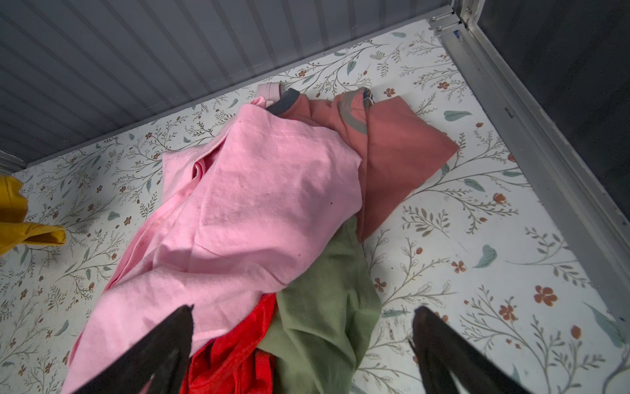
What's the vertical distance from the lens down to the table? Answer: 28.0cm
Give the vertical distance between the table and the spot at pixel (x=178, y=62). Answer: 6.4cm
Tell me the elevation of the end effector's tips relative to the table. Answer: 17.8cm
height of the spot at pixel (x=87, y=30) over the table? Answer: 16.4cm
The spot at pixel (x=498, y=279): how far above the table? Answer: 0.0cm
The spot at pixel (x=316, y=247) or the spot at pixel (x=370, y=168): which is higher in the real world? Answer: the spot at pixel (x=316, y=247)
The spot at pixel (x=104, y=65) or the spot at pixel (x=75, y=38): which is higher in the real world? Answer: the spot at pixel (x=75, y=38)
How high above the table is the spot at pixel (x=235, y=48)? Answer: 4.8cm
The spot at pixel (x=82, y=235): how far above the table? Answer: 0.0cm
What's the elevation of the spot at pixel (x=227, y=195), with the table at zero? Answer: 12.5cm
